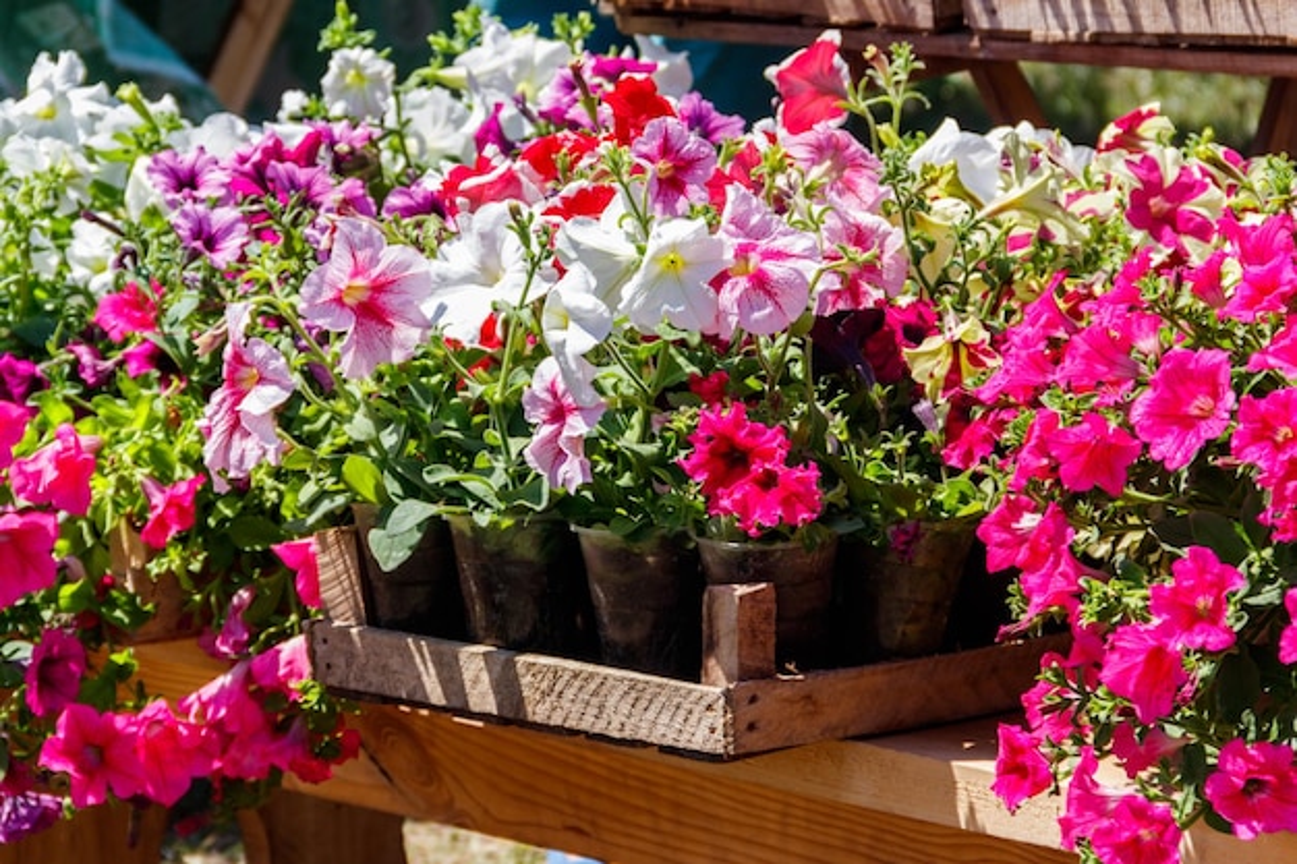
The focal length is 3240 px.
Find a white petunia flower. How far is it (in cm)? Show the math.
Position in the image: (676, 278)
Endpoints: (649, 332), (701, 220)
Size in the image = √((701 - 649)² + (332 - 220)²) = 123 px
Physical size ≈ 6.5 cm
Distance = focal length × physical size / size in the image = 3240 × 6.5 / 123 = 171.2 cm
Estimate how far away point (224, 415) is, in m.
1.86
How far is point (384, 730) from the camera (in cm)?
211.6
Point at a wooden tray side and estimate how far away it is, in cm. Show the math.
Position in the image: (523, 688)
Endpoints: (311, 651), (730, 730)
Size in the image = √((730 - 311)² + (730 - 651)²) = 426 px
Physical size ≈ 24.2 cm
Distance = focal length × physical size / size in the image = 3240 × 24.2 / 426 = 184.1 cm
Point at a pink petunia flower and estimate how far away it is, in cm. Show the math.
Position in the image: (245, 405)
Endpoints: (226, 490), (249, 309)
Size in the image = √((249 - 226)² + (490 - 309)²) = 182 px
Physical size ≈ 10.4 cm
Distance = focal length × physical size / size in the image = 3240 × 10.4 / 182 = 185.1 cm
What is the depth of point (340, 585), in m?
1.95
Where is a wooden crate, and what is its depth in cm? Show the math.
Position in the image: (657, 703)
Endpoints: (315, 653), (1018, 703)
Size in the image = √((1018 - 315)² + (703 - 653)²) = 705 px
Physical size ≈ 39.5 cm
Distance = focal length × physical size / size in the image = 3240 × 39.5 / 705 = 181.5 cm
